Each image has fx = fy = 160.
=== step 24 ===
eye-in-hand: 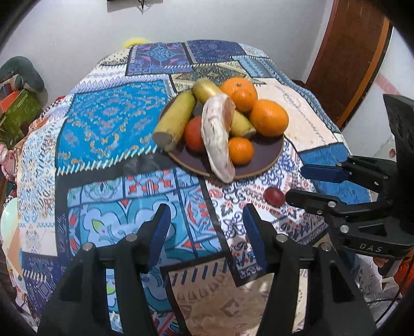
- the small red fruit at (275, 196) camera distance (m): 0.175
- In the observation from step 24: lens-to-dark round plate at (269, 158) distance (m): 0.211
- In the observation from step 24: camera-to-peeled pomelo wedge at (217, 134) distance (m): 0.154
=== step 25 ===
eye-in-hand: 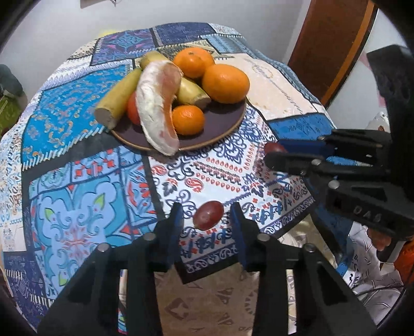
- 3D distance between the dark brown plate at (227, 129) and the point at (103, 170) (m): 0.147
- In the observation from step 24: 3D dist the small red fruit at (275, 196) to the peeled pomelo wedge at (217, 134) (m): 0.100
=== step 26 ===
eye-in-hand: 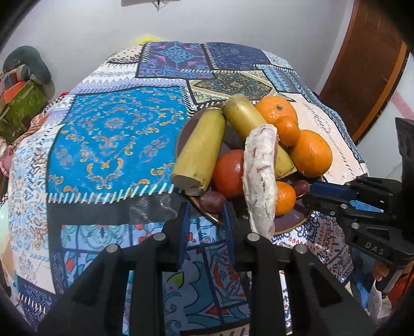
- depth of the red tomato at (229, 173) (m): 0.142
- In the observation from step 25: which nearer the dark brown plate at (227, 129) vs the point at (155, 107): point at (155, 107)
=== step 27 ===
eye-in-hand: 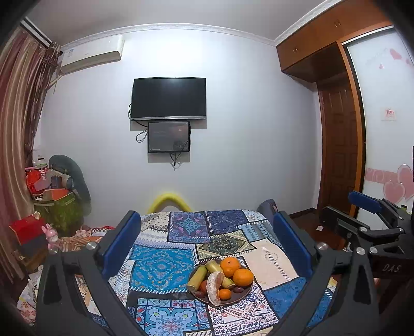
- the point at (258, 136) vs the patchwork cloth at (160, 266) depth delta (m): 1.244
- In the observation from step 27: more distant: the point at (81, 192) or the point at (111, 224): point at (111, 224)
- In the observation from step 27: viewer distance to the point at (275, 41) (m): 1.565
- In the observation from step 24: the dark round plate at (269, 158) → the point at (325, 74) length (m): 2.154
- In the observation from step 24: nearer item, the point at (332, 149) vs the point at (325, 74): point at (332, 149)
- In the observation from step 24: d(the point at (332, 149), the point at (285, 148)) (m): 0.147
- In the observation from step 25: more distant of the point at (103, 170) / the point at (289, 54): point at (289, 54)
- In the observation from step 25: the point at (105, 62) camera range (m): 0.291
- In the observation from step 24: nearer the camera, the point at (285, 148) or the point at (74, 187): point at (74, 187)
